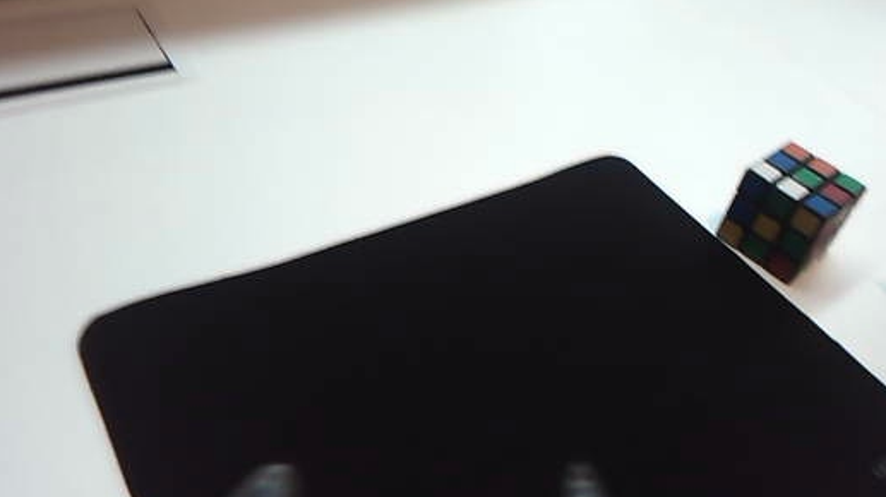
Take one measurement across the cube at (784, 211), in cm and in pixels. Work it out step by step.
Actual span ≈ 7.9 cm
Edge pixels: (752, 259), (821, 158)
Apparent span = sqrt((821 - 752)^2 + (259 - 158)^2) = 122 px
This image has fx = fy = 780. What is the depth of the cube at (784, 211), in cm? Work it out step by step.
Distance from the camera = focal length * actual span / apparent span = 780 * 7.9 / 122 = 50.5 cm
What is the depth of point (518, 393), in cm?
39.7
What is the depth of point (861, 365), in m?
0.451
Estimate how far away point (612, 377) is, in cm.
41.5
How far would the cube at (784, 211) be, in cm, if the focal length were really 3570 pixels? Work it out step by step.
Distance from the camera = focal length * actual span / apparent span = 3570 * 7.9 / 122 = 231.2 cm
